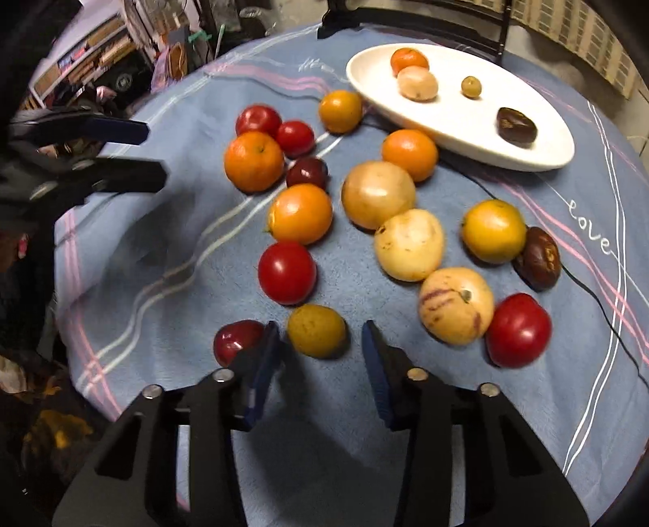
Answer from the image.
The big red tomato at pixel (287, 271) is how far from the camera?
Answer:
4.8 inches
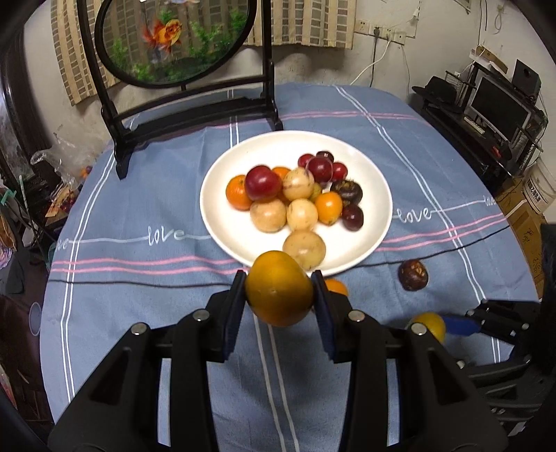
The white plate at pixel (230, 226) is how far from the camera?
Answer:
10.2 inches
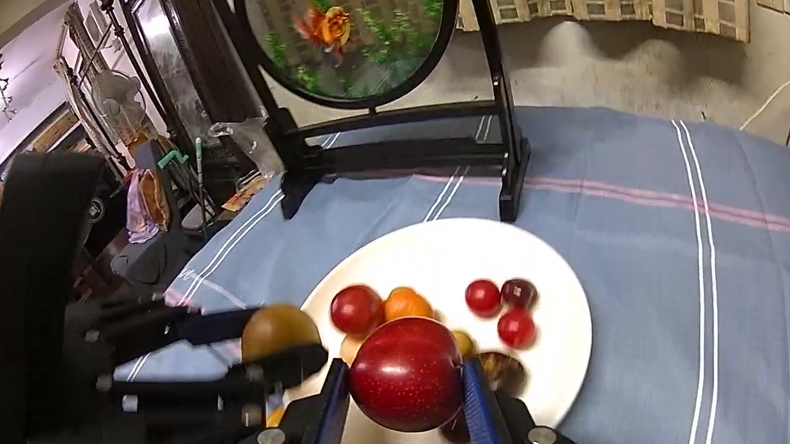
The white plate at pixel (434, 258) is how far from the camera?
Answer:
14.2 inches
